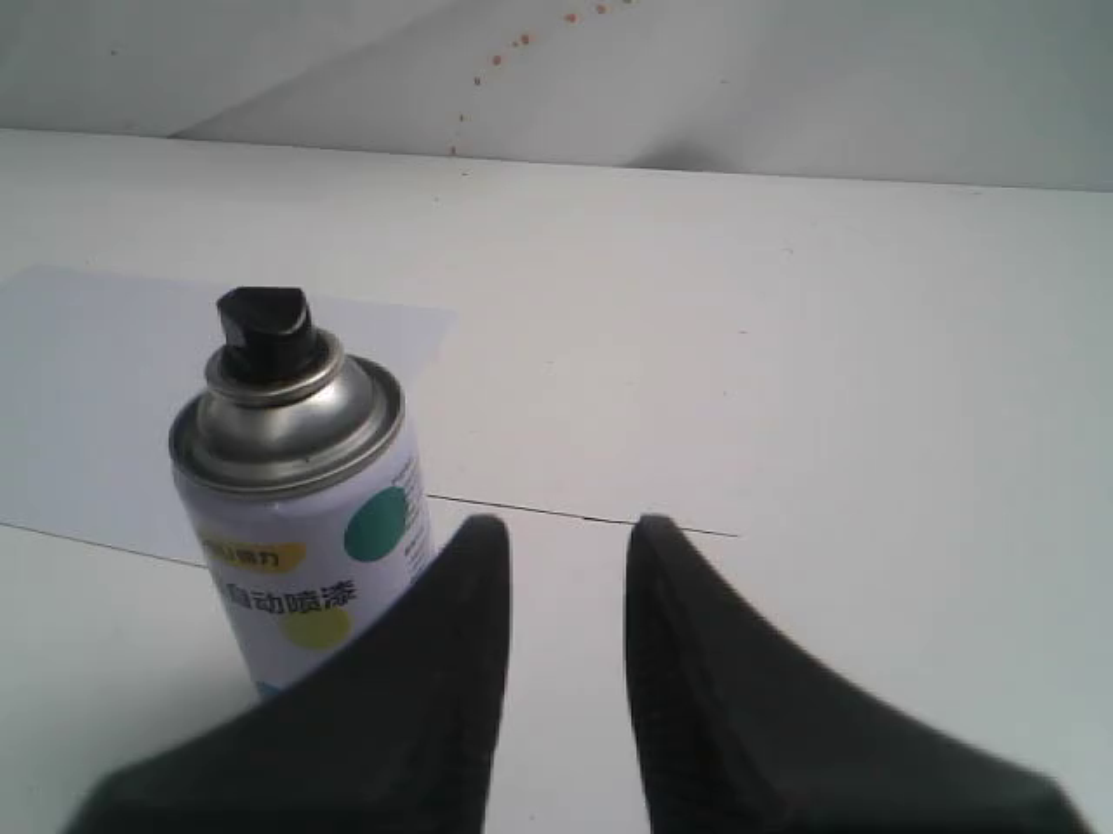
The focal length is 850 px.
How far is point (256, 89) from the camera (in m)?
0.735
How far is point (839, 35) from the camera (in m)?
0.597
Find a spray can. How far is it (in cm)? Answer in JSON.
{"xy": [305, 503], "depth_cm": 20.3}
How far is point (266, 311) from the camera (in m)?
0.201
